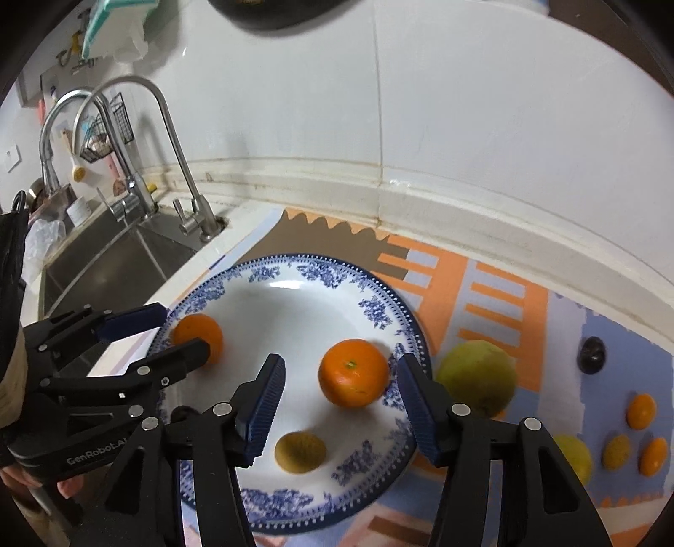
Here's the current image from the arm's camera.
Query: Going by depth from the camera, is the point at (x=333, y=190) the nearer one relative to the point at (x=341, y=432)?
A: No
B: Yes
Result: A
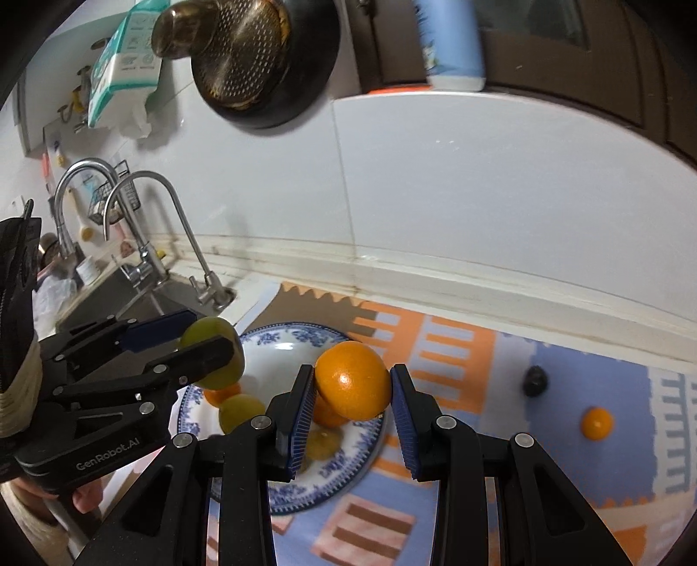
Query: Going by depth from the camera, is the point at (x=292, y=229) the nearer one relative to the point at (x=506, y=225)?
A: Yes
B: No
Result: B
